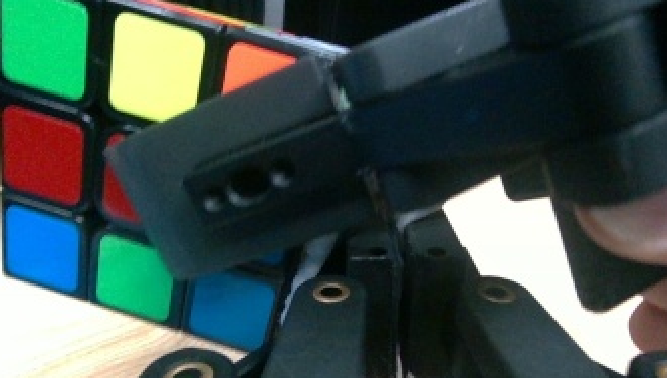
Does the surface at [625, 284] appear deeper in the image than the surface at [131, 374]? Return a boolean.
False

I want to know how far the surface at [525, 258] is from the camera. Reply in plain English.
289 millimeters from the camera.

Please determine how far apart the surface at [131, 374] and the surface at [525, 258] are. Reply in plain English.
It comes to 242 millimeters.

what is distance between the surface at [625, 284] and the surface at [517, 296]
Reply in plain English.
Just about 29 millimeters.

In three-dimensional space, how far apart are the surface at [473, 358] and the surface at [71, 340]? Reply in plain English.
Somewhere around 188 millimeters.

